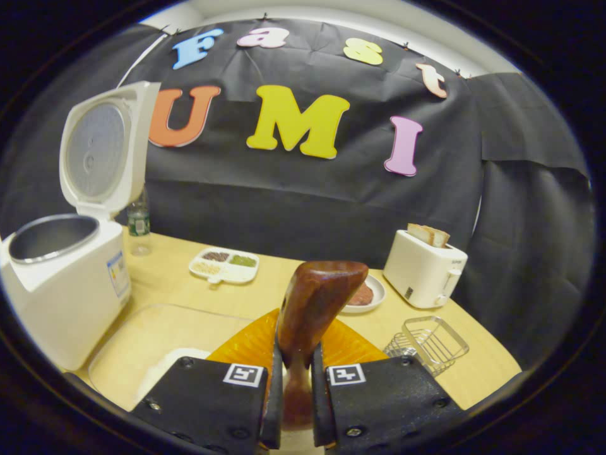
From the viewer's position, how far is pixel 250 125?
649 mm

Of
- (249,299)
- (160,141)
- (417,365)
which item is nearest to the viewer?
(417,365)

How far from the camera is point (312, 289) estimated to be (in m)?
0.069

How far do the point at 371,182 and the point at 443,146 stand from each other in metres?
0.491

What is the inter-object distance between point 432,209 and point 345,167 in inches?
19.76

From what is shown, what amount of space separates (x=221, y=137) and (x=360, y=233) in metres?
0.721

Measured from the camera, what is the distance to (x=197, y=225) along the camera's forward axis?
72.3 cm

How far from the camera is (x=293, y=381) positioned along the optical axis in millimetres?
82

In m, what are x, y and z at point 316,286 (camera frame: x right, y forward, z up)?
(0.005, 0.069, -0.023)

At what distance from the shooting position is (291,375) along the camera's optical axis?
0.266 ft

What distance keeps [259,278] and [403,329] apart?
343 mm

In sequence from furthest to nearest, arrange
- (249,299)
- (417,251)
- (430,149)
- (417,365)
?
(430,149), (417,251), (249,299), (417,365)

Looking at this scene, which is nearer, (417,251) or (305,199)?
(417,251)

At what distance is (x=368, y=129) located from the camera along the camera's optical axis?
718 millimetres

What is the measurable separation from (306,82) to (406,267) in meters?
0.806

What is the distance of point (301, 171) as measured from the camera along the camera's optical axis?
0.747 meters

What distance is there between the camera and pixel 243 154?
684mm

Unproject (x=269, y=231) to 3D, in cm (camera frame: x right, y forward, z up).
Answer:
(-13.0, 79.4, -1.8)

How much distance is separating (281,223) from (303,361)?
2.382 ft

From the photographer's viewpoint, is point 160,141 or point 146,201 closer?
point 146,201

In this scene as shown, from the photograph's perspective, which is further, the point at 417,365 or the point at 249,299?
the point at 249,299

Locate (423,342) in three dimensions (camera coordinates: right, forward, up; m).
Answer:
(0.234, 0.277, -0.245)

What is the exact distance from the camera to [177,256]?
0.469 meters
